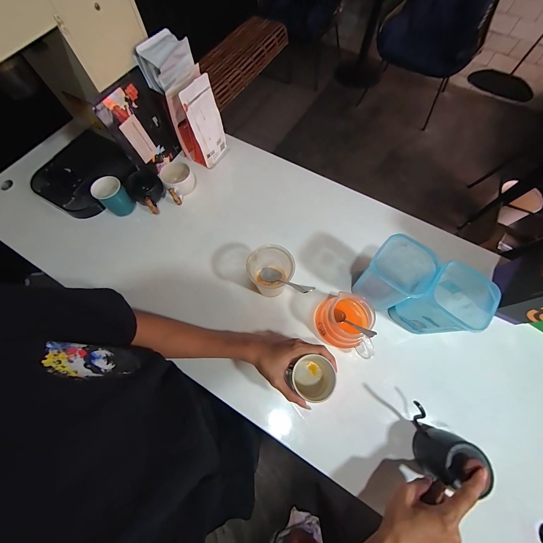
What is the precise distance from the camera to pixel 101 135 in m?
0.626

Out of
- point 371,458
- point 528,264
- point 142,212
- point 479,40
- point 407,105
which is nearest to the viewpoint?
point 371,458

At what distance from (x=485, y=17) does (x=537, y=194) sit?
1176mm

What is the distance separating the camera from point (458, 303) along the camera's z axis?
44.6 cm

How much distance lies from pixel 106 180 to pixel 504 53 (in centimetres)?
259.7

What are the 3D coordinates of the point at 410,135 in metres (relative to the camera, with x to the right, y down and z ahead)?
(1.060, -1.034, 1.839)

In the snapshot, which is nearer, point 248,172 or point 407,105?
point 248,172

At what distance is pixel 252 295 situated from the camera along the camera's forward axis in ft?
1.719

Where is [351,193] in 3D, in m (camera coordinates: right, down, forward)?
(0.206, -0.199, 0.618)

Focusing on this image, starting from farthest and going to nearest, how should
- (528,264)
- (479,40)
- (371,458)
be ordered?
(479,40) → (528,264) → (371,458)

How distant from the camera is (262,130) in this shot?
1.730 m

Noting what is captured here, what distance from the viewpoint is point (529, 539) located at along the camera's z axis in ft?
1.259

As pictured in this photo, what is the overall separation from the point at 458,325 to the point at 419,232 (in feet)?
0.940

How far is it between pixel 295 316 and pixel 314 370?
0.368ft

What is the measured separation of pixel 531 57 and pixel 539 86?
7.90 inches

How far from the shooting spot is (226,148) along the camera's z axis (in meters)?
0.675

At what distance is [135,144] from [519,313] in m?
0.885

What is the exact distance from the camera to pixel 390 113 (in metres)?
1.853

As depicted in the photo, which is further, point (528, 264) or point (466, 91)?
point (466, 91)

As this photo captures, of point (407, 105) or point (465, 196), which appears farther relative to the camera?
point (407, 105)

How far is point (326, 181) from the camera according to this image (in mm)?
638

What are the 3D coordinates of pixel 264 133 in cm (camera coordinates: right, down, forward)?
(-4.9, -99.4, 173.8)

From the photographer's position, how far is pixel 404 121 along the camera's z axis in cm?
181.9
